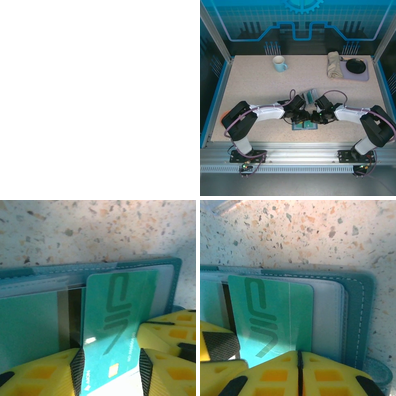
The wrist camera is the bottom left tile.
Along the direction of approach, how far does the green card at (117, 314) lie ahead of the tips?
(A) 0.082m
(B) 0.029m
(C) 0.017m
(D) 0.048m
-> C
